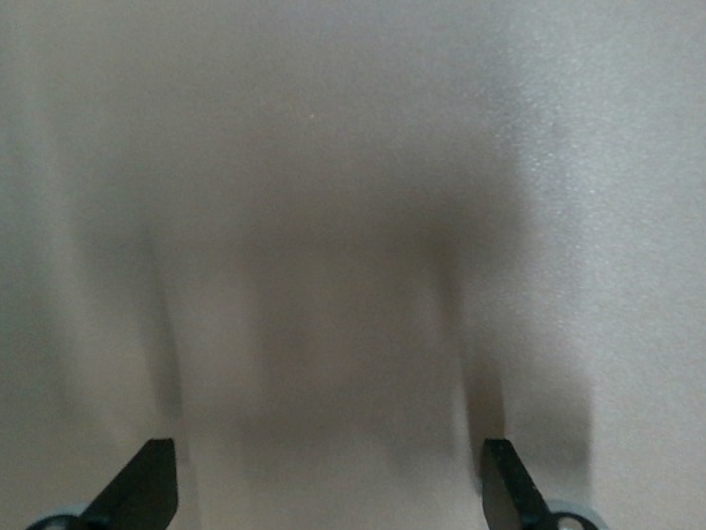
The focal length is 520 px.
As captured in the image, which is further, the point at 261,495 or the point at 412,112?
the point at 261,495

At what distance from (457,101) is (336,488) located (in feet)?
0.38

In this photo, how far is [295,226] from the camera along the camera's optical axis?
0.469ft

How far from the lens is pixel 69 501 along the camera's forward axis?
171 mm

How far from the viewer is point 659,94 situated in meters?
0.12

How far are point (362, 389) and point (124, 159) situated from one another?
94mm

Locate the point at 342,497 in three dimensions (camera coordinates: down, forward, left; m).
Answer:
(0.069, 0.155, 0.003)

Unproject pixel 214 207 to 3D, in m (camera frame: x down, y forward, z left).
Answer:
(-0.016, 0.146, 0.039)

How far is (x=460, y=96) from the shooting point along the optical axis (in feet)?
0.43

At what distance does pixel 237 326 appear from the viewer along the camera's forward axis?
151 millimetres

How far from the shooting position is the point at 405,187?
13.6cm

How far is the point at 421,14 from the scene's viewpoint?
0.420ft

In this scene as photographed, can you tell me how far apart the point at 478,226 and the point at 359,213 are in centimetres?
3.1

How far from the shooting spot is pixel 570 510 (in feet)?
0.48

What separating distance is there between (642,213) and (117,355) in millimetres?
152

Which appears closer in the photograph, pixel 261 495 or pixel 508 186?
pixel 508 186

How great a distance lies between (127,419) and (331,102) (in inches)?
4.47

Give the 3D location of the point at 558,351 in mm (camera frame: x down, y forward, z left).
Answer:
(23, 138, -55)

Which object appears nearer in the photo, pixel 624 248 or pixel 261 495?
pixel 624 248

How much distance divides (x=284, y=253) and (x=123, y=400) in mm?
70

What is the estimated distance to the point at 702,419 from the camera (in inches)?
5.32
